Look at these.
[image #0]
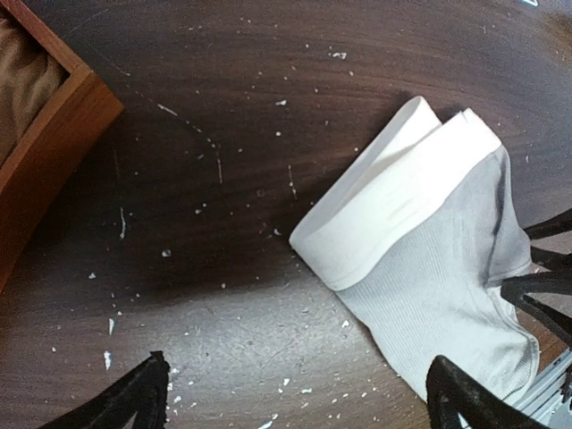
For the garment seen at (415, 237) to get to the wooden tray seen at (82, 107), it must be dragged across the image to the left.
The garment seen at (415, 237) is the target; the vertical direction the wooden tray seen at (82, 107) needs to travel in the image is down.
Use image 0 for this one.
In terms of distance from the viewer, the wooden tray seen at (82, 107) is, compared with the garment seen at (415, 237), closer.
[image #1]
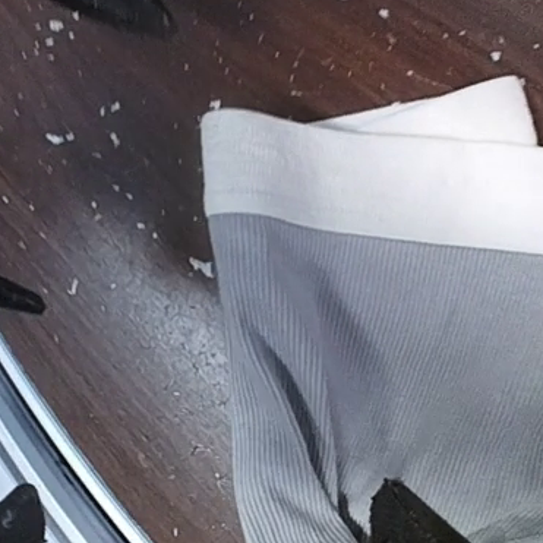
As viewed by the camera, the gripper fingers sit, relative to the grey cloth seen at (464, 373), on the left.
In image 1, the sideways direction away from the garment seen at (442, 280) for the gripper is left.
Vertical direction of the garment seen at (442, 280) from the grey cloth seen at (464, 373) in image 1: up
